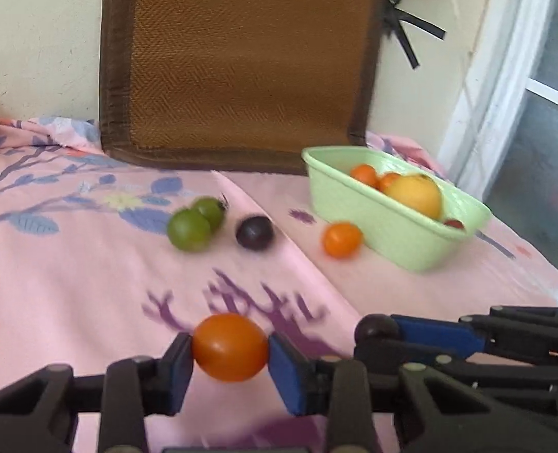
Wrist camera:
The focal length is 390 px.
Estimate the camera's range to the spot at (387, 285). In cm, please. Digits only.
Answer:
29.0
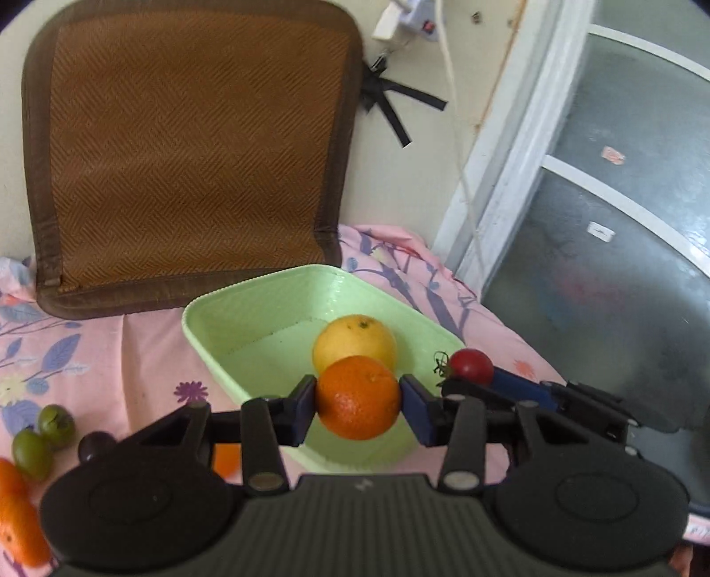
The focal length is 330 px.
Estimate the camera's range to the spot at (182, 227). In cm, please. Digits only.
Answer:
32.7
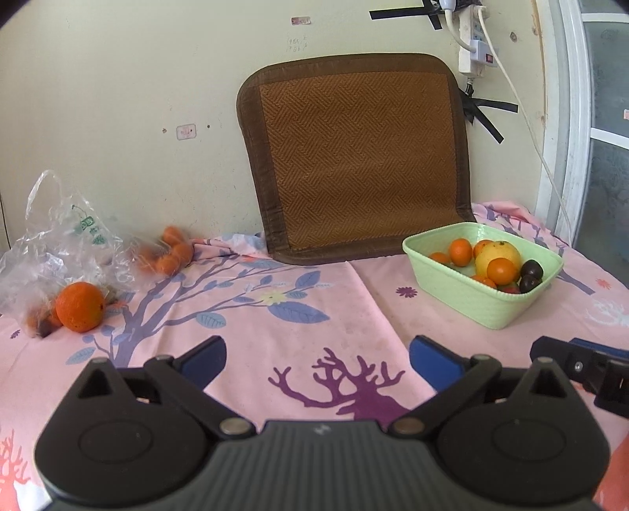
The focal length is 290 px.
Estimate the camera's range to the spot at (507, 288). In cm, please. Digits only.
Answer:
27.9
